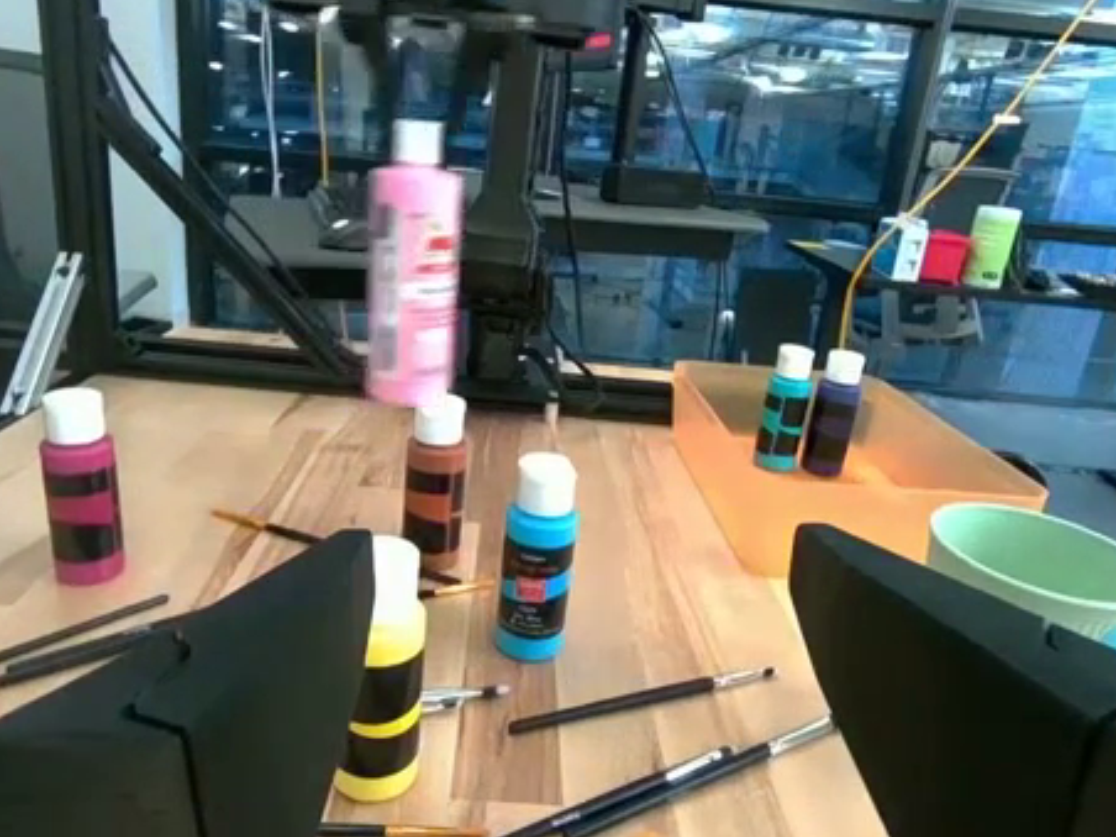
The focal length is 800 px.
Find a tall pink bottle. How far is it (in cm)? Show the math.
Pixel: (416, 191)
Endpoints: (405, 406), (419, 122)
Span in pixels = sqrt((419 - 405)**2 + (406 - 122)**2) = 284 px
Physical span ~ 16.4 cm
Depth = focal length * physical span / span in pixels = 800 * 16.4 / 284 = 46.2 cm
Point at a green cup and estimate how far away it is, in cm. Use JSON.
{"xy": [1013, 551], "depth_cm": 35.1}
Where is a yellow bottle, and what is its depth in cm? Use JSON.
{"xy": [376, 771], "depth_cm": 29.7}
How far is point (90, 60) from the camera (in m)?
0.64
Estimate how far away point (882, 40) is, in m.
3.37
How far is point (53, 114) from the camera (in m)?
0.65
